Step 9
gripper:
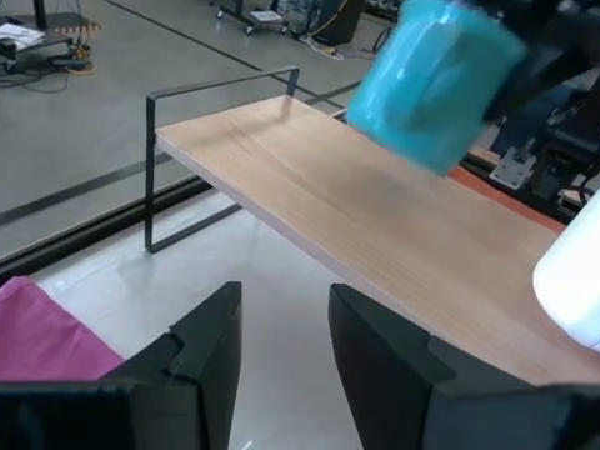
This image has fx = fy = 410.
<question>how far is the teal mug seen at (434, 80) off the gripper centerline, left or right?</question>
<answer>right by 10.3 centimeters</answer>
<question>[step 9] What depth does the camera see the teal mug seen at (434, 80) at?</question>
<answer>roughly 25.0 centimeters</answer>
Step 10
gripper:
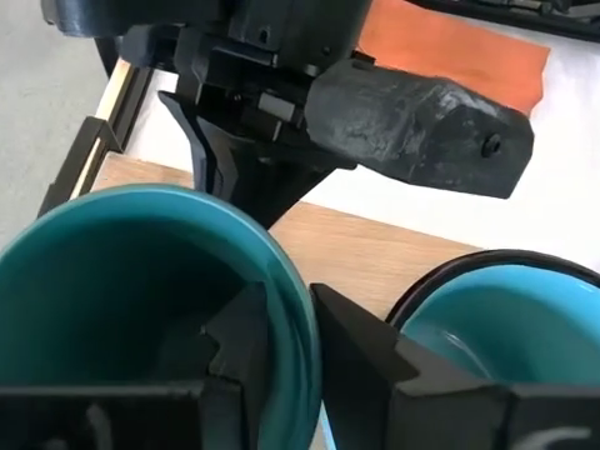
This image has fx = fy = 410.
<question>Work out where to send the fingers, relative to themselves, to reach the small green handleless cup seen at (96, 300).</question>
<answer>left by 6.1 centimeters, down by 1.2 centimeters, forward by 1.9 centimeters</answer>
